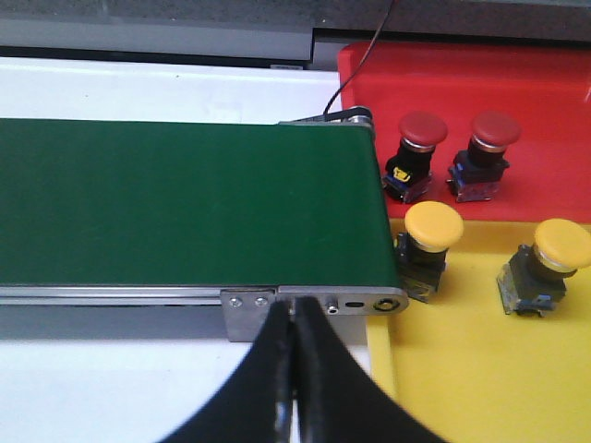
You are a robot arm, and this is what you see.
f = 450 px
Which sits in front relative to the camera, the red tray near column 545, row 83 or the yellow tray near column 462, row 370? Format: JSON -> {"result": "yellow tray"}
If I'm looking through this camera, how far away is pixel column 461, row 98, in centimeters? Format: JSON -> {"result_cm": 51.3}
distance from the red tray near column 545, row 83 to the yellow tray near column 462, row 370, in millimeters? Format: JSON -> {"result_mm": 378}
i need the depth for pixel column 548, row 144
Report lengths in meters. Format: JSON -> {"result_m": 0.468}
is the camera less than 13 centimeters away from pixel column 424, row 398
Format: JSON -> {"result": false}
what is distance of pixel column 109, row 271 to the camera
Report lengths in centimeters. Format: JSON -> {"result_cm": 27.5}
